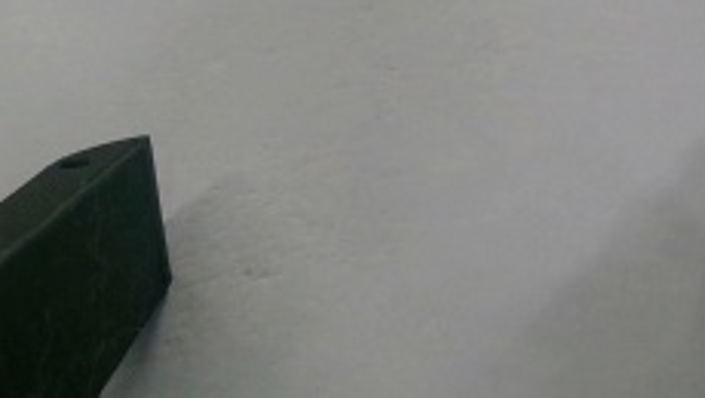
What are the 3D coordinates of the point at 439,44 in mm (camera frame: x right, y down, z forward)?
(16, -27, 117)

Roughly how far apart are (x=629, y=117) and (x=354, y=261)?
53 millimetres

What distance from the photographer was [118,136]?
112mm

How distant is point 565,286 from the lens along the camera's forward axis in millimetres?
98

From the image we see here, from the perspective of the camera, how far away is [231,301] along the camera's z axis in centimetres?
10.0

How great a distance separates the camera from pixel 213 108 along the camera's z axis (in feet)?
0.37

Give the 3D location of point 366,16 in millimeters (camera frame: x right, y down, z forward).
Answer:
(3, -33, 120)

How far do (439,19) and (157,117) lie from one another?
0.05m

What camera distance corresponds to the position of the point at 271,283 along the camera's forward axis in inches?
3.97

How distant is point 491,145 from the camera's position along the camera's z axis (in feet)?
0.35

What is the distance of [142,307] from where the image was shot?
9.0cm

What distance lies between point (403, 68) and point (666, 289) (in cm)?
5.6

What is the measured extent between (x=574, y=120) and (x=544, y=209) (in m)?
0.02

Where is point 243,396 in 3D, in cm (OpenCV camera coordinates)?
(-1.5, 2.7, 9.4)

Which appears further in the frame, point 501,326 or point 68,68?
point 68,68

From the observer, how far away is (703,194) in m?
0.10

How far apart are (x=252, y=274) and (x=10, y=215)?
0.04 m

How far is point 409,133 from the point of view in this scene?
11.0cm

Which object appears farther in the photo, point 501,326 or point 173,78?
point 173,78
